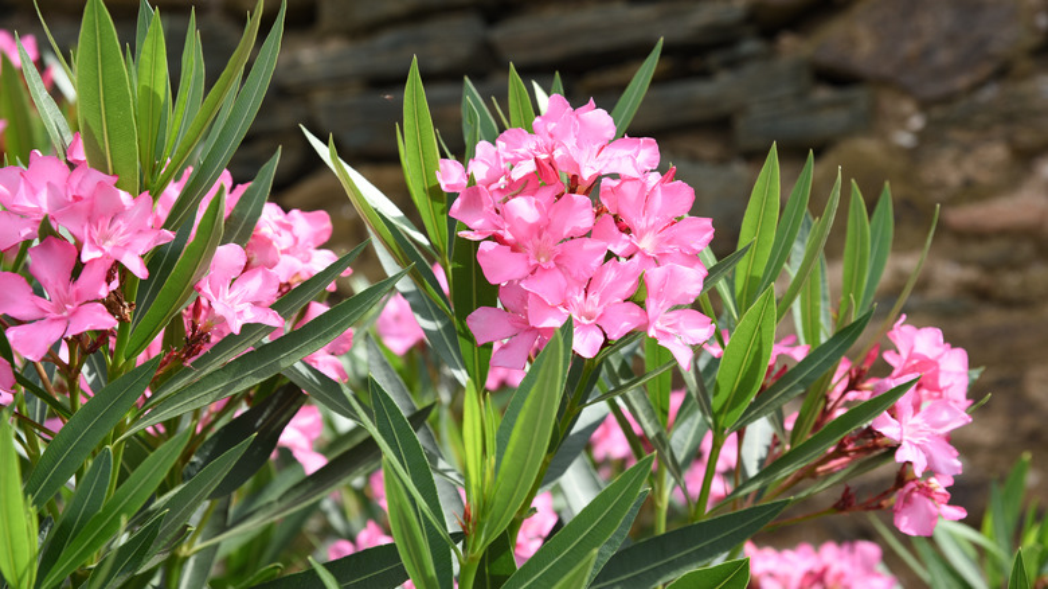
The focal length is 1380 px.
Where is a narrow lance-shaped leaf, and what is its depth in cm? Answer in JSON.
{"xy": [422, 163], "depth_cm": 61.2}
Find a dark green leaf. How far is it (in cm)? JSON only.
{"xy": [86, 432], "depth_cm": 53.0}
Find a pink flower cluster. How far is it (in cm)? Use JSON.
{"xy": [581, 237], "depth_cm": 56.6}
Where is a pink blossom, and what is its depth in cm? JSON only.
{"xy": [590, 305], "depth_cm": 55.2}
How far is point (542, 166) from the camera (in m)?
0.57
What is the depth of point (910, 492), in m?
0.68
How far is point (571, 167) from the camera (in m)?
0.58
